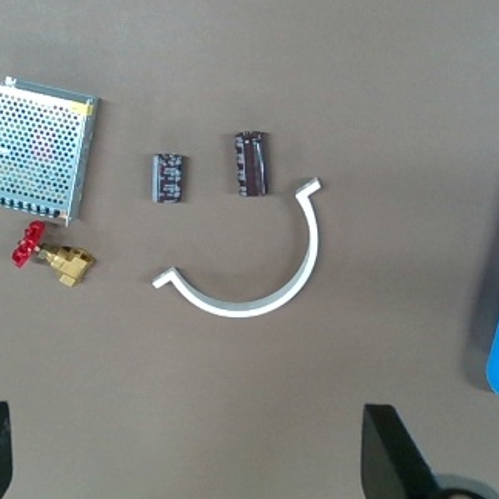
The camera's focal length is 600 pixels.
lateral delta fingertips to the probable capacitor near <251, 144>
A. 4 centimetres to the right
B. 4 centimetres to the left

A

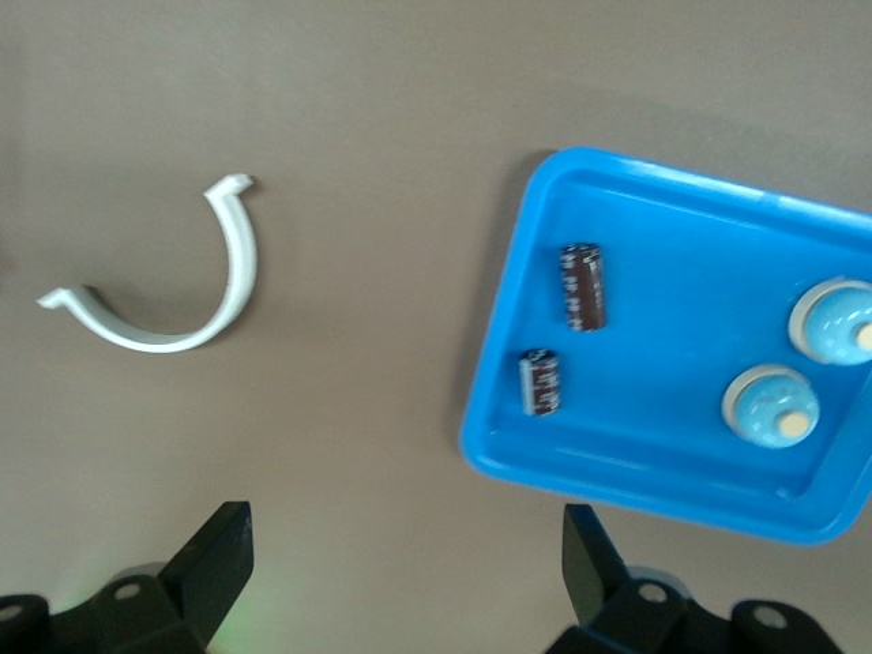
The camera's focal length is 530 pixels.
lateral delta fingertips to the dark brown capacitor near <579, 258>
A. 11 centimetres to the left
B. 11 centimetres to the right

B

